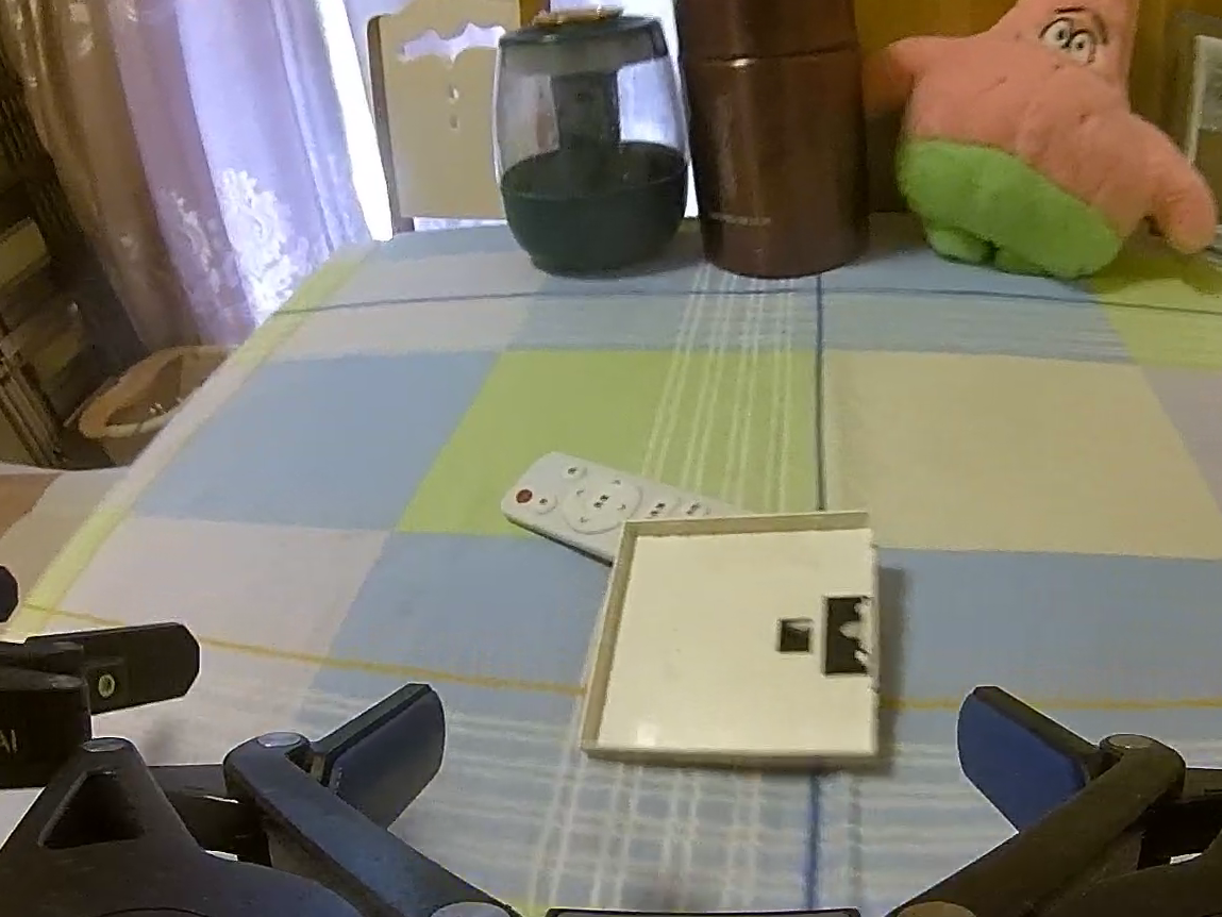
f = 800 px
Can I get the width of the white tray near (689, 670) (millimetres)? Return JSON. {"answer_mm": 89}
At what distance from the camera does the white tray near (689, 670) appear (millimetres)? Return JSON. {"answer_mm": 242}
